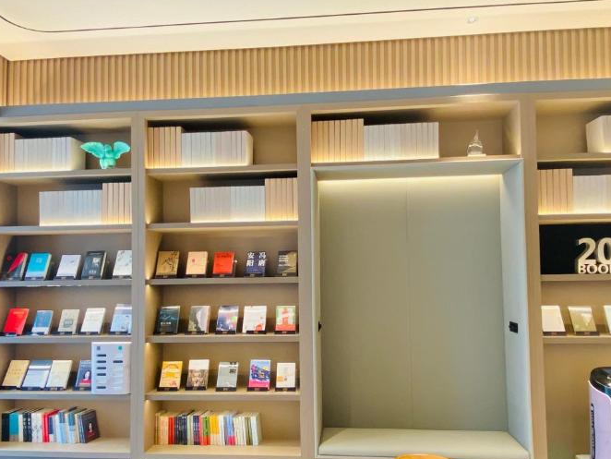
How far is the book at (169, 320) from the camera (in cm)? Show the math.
Edge pixels: (167, 305), (167, 335)
True span ≈ 21.7 cm
Span in the image = 335 − 305 = 30 px
Focal length ≈ 490 px
Depth = focal length × true span / span in the image = 490 × 21.7 / 30 = 354.4 cm
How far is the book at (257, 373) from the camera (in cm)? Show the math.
Edge pixels: (259, 358), (259, 391)
True span ≈ 23.5 cm
Span in the image = 391 − 358 = 33 px
Depth = focal length × true span / span in the image = 490 × 23.5 / 33 = 348.9 cm
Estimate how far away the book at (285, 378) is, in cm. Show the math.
Edge pixels: (285, 362), (285, 390)
True span ≈ 20.6 cm
Span in the image = 390 − 362 = 28 px
Depth = focal length × true span / span in the image = 490 × 20.6 / 28 = 360.5 cm
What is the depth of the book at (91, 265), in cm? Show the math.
Edge pixels: (93, 251), (93, 279)
True span ≈ 21.9 cm
Span in the image = 279 − 251 = 28 px
Depth = focal length × true span / span in the image = 490 × 21.9 / 28 = 383.2 cm
